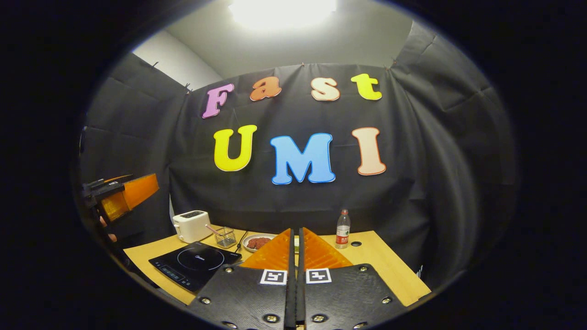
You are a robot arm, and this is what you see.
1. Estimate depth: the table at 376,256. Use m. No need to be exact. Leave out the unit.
0.42
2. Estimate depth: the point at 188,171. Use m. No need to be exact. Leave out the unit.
0.91
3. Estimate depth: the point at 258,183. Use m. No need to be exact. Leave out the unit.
0.83
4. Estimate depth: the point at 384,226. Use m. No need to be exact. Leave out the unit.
0.68
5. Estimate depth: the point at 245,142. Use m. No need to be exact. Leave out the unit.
0.88
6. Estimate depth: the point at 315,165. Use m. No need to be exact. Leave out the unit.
0.79
